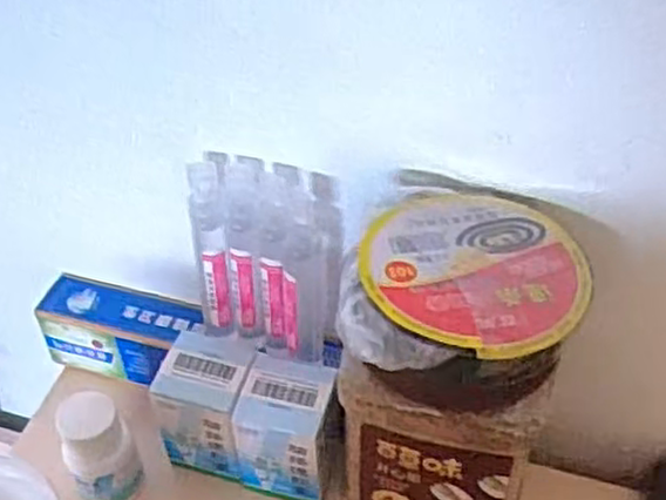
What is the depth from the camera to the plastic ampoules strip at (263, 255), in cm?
44.0
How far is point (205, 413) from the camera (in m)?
0.449
